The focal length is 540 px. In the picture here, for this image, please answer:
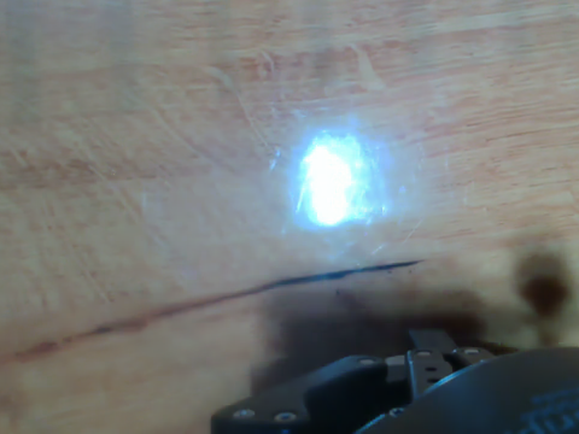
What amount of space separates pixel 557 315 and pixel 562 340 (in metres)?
0.012

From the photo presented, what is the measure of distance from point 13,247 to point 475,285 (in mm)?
207

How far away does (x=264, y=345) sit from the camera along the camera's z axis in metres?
0.246

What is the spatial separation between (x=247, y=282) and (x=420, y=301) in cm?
7.9

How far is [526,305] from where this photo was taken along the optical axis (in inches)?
9.47

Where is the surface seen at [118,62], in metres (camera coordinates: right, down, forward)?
(-0.077, -0.070, 0.256)

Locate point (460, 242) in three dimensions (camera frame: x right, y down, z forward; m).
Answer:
(0.078, 0.012, 0.243)

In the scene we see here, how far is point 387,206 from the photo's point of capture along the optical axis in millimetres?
246

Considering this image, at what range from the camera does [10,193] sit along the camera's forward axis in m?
0.256

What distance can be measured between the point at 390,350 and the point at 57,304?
14.9cm

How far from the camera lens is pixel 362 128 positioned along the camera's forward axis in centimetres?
24.8

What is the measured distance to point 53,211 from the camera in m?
0.254

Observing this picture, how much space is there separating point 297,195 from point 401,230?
50 millimetres

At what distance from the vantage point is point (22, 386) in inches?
9.88

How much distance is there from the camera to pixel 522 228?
24.2 centimetres

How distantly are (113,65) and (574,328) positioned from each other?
0.241 meters

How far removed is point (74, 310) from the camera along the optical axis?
25.1 centimetres

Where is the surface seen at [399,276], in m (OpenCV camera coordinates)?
(0.050, 0.027, 0.244)
